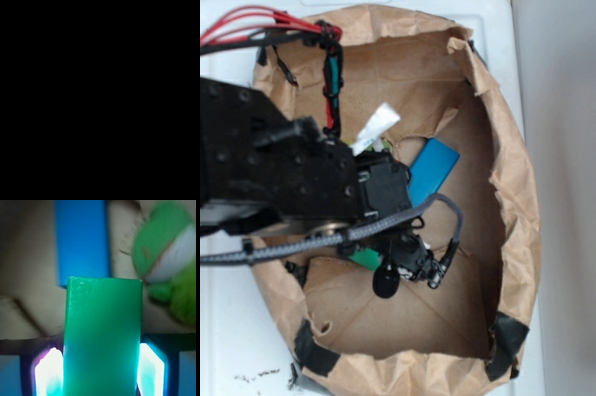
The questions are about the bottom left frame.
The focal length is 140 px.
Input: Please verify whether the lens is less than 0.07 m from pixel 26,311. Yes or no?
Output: no
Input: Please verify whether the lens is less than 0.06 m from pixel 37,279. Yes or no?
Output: no
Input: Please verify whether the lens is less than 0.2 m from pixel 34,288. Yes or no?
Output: yes
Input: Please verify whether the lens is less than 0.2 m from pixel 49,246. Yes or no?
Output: yes
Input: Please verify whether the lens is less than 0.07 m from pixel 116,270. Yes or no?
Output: no
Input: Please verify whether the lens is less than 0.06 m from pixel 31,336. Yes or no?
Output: no
